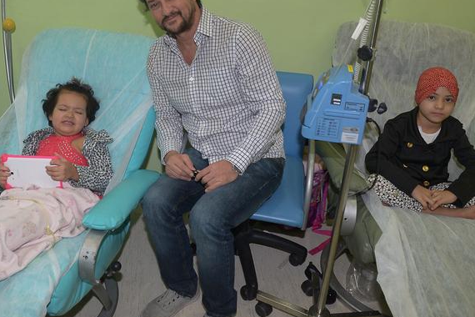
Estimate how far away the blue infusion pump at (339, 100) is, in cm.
121.4
